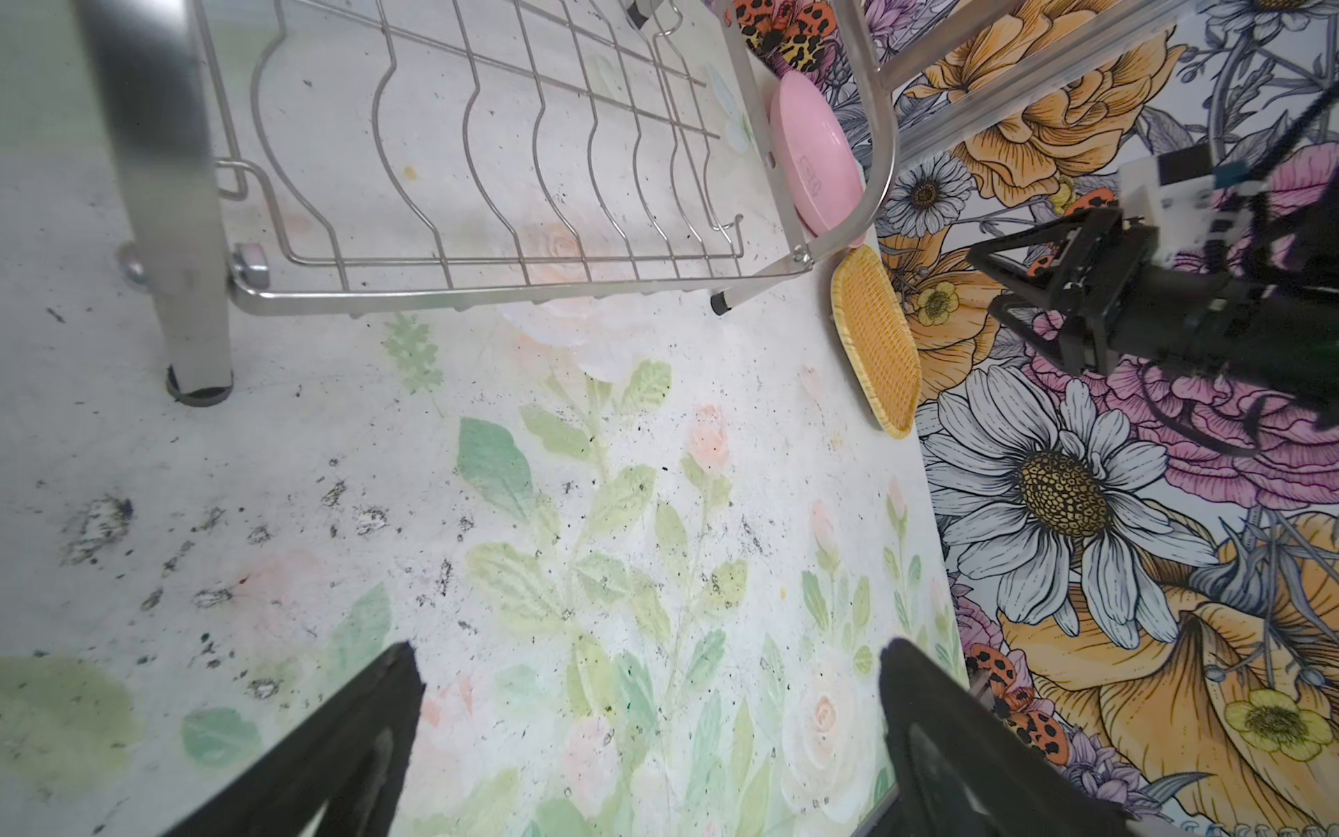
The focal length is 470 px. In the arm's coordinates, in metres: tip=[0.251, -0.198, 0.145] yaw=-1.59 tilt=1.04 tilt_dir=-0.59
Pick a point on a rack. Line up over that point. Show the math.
Rack: at (583, 187)
Going straight down, the gripper lands at: (419, 633)
Offset right in the picture: about 0.059 m
Offset up in the picture: about 0.238 m
Picture right, in the arm's axes = (cos(yaw), sin(yaw)) = (cos(-1.59), sin(-1.59)) = (-0.019, -1.000)
Picture up, in the arm's axes = (-sin(yaw), cos(yaw)) = (1.000, -0.019)
Move = offset right * picture right + offset up * picture up = 0.059 * (-0.019, -1.000) + 0.238 * (1.000, -0.019) = (0.237, -0.064) m
Target = tip + move = (0.251, -0.198) + (0.237, -0.064) = (0.488, -0.262) m
Length of the move = sqrt(0.237^2 + (-0.064)^2) = 0.245 m
Lined up already (within 0.02 m)? 0.245 >= 0.02, so no
